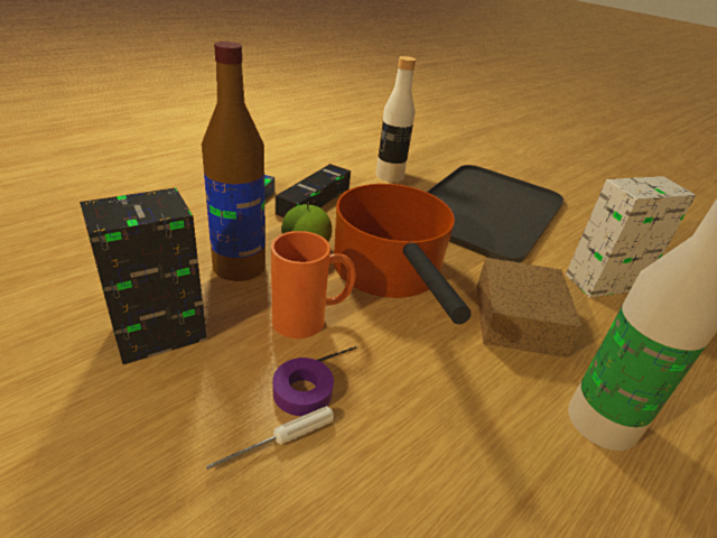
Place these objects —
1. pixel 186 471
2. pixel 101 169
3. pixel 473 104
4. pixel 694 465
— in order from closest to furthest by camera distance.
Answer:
1. pixel 186 471
2. pixel 694 465
3. pixel 101 169
4. pixel 473 104

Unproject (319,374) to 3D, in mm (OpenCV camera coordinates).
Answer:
(-43, 116, 539)

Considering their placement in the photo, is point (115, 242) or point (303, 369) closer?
point (115, 242)

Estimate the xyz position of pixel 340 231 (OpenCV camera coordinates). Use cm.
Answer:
(-2.6, -5.2, 68.5)

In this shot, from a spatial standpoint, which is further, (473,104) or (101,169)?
(473,104)

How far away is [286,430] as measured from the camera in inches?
18.89

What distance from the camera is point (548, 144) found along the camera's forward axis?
4.188 ft

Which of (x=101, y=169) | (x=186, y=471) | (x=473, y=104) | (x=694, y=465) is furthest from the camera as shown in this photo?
(x=473, y=104)

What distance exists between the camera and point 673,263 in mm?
422

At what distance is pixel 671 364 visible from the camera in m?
0.444

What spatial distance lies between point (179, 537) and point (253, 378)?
178 millimetres

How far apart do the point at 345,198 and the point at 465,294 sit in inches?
8.93

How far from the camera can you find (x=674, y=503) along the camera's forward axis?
47.7cm

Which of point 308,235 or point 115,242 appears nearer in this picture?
point 115,242

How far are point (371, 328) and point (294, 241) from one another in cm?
15.1

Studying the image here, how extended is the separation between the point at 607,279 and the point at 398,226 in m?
0.326

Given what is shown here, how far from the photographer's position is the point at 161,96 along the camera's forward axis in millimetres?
1271

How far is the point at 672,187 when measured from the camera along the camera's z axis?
68.5cm

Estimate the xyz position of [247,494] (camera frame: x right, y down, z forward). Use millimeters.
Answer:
(-100, 203, 441)

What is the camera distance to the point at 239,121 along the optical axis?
1.884ft

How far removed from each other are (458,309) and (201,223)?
1.590ft

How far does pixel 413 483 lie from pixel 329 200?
1.825ft

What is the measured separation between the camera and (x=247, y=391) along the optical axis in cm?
53.4
